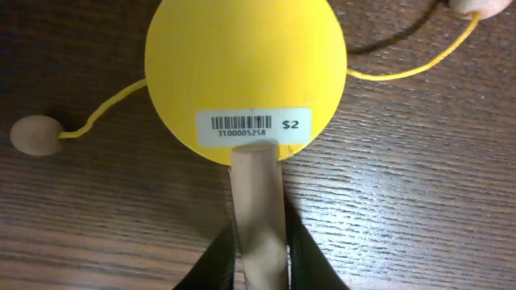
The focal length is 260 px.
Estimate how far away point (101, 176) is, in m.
0.09
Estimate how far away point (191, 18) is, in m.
0.06
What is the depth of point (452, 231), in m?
0.10
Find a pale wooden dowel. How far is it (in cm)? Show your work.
Location: (256, 186)
Edge pixels: (236, 220), (284, 216)
Size in pixels = sqrt((284 - 236)^2 + (220 - 216)^2) = 48 px
Actual size ≈ 1.4 cm
Distance = focal length * actual size / size in pixels = 260 * 1.4 / 48 = 7.6 cm
